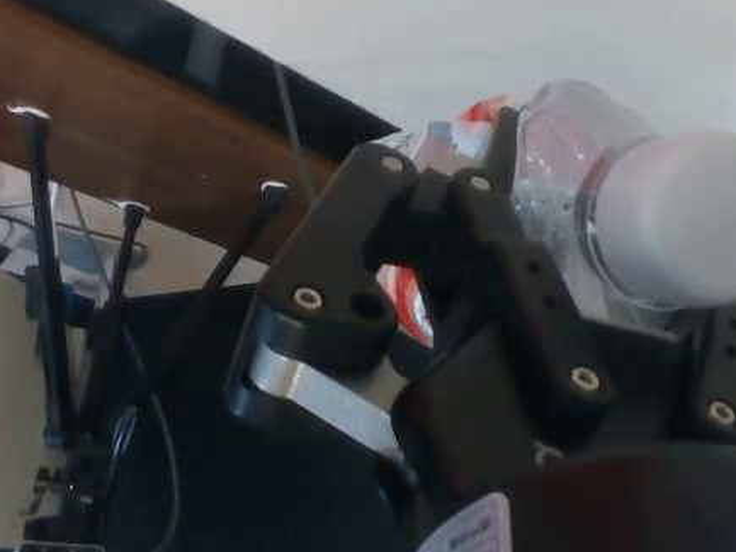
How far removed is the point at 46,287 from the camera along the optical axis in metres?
1.084

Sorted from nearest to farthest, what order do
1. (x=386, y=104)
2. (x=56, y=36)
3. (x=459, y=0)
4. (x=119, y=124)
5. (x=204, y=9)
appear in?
(x=459, y=0)
(x=204, y=9)
(x=386, y=104)
(x=56, y=36)
(x=119, y=124)

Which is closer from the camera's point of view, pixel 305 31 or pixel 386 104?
pixel 305 31

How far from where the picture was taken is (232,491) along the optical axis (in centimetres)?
166.8

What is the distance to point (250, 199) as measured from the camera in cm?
122.1

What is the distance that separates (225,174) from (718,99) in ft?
1.956

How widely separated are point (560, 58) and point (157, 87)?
16.40 inches

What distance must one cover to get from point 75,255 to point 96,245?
0.090m

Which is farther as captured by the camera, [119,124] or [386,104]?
[119,124]

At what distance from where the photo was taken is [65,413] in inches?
43.05

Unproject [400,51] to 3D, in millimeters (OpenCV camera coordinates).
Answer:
(23, -160, 741)

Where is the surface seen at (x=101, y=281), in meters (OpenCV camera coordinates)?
(-0.447, 0.009, 1.779)

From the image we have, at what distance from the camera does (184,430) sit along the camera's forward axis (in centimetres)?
174.7

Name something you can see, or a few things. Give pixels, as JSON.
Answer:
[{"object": "white cap", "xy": [689, 218]}, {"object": "bottle", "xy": [571, 155]}]

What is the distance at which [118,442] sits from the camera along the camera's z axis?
1.086 m

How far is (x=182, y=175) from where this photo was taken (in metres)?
1.188

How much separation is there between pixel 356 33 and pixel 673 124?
24.9 cm

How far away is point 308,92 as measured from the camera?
0.908 metres
